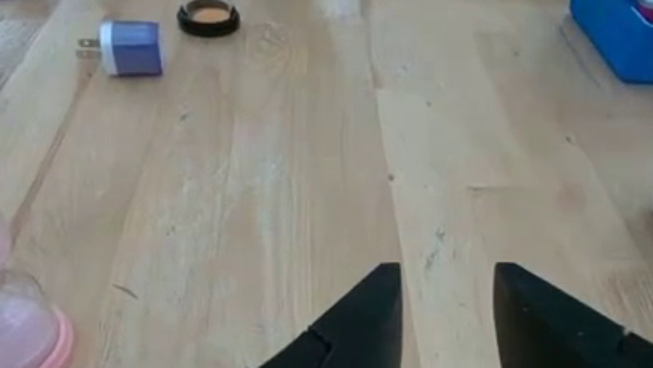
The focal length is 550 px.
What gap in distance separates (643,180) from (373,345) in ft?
1.10

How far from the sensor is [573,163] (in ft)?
1.13

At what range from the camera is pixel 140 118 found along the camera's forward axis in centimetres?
34.7

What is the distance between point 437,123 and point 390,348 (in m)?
0.30

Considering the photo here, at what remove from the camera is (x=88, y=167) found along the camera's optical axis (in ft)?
1.03

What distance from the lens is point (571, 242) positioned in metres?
0.29

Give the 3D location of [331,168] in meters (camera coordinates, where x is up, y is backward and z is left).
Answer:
(0.009, -0.326, -0.004)

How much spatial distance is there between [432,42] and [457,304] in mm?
255

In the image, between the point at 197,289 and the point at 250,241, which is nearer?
the point at 197,289

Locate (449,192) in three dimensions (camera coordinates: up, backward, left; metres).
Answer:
(-0.005, -0.317, -0.073)

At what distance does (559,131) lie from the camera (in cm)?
36.8

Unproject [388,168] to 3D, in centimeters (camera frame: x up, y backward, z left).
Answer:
(0.9, -32.9, -3.8)

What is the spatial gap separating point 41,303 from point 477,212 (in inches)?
8.46

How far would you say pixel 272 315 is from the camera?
9.93 inches

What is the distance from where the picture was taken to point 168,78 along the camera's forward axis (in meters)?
0.38

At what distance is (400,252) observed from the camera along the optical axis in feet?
0.93

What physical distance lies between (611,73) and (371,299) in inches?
17.08

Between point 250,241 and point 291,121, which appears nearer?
point 250,241

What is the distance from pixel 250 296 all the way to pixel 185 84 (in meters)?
0.18

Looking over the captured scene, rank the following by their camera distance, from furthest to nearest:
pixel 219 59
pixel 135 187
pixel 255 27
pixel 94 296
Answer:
pixel 255 27 → pixel 219 59 → pixel 135 187 → pixel 94 296

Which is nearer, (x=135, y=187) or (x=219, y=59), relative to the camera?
(x=135, y=187)

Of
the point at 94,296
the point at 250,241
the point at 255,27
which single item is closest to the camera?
the point at 94,296

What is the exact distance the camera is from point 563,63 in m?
0.44
